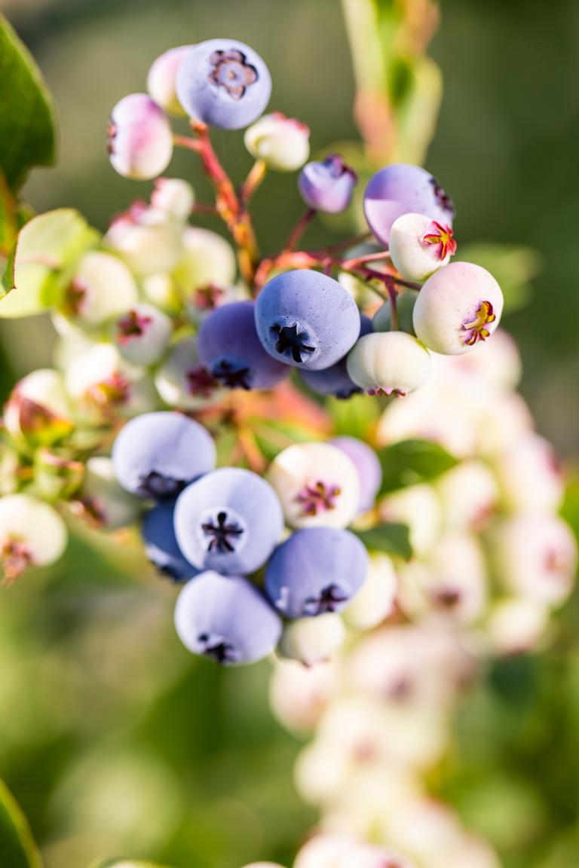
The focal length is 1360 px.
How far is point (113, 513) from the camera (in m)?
0.20
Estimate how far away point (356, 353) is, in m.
0.18
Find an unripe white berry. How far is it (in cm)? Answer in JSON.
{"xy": [457, 308], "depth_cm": 17.5}
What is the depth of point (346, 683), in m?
0.27
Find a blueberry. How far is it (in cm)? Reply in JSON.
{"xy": [228, 521], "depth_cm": 18.5}
